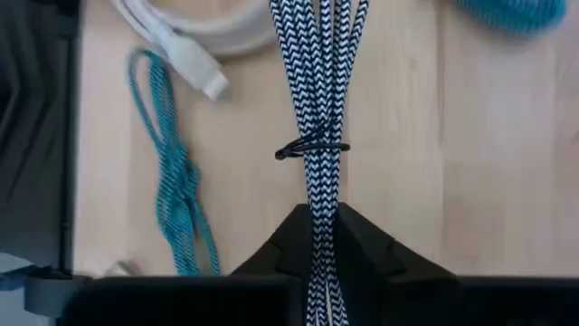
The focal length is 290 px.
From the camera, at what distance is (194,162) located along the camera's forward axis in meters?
0.178

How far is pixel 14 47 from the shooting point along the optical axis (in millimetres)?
206

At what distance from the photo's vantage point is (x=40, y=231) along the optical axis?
0.675 feet

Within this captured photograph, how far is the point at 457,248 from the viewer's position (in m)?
0.143

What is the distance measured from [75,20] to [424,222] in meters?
0.259

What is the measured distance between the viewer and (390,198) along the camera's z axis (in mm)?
150

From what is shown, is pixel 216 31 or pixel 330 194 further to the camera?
pixel 216 31

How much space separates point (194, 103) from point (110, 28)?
0.085m

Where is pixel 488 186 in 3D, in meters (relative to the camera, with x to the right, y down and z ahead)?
(0.095, 0.011, 0.140)

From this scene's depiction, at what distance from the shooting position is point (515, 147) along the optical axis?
13.7 cm

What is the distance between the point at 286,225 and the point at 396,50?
11.6 centimetres

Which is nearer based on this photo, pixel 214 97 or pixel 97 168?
pixel 214 97

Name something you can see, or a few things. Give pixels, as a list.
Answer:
- black-and-white braided cord (318, 100)

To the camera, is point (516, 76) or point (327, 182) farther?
point (516, 76)

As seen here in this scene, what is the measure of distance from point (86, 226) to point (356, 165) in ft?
0.604

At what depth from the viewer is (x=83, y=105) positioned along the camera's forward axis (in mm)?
201

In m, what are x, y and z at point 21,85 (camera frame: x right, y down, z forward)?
(-0.192, -0.056, 0.207)

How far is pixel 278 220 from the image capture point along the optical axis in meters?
0.165
